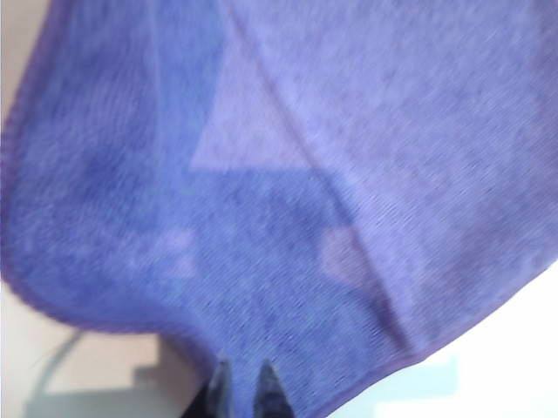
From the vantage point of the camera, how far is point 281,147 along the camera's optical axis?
17.8cm

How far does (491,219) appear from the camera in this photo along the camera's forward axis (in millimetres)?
197

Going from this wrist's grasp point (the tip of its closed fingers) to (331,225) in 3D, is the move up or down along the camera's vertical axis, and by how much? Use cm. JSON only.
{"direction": "up", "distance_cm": 2.9}

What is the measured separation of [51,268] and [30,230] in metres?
0.018

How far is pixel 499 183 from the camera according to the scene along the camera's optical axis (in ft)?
0.651

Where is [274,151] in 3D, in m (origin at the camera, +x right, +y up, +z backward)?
(-0.004, 0.025, -0.177)

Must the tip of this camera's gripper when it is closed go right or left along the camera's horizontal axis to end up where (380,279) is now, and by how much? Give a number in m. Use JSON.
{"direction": "right", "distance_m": 0.054}

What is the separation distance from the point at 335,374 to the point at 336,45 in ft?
0.494

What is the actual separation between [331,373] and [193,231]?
0.090m

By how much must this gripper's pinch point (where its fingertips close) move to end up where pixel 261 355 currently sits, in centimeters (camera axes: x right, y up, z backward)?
(-0.1, -2.9, -8.1)

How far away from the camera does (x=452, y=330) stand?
191 mm

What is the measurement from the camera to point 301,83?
179 millimetres

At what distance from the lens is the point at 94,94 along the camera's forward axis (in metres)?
0.166

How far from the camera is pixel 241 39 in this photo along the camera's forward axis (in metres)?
0.173

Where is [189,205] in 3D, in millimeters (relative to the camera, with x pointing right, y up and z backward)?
(-41, 1, -174)

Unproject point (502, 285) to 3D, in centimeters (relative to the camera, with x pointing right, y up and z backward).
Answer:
(10.7, -3.8, -19.4)

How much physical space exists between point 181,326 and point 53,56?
12.5 cm

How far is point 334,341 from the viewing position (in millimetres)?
183

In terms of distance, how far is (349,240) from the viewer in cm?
18.4

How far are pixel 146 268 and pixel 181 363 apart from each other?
0.143ft

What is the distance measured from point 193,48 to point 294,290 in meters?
0.115

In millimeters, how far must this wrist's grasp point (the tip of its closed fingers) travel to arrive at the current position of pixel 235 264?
82
